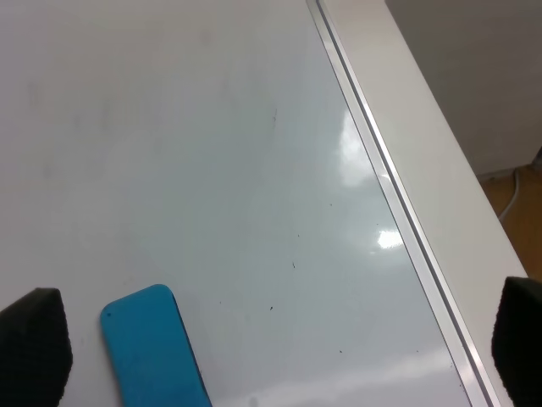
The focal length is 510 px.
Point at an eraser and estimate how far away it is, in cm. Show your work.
Location: (153, 347)
Edge pixels: (113, 369), (190, 343)
Apparent size = √((190 − 113)² + (369 − 343)²) = 81 px
Physical size ≈ 5.2 cm
Depth = focal length × physical size / apparent size = 510 × 5.2 / 81 = 32.7 cm
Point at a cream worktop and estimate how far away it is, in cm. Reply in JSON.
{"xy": [432, 144], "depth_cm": 43.5}
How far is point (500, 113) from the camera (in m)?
1.025
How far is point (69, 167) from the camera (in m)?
0.444
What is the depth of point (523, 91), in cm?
97.4
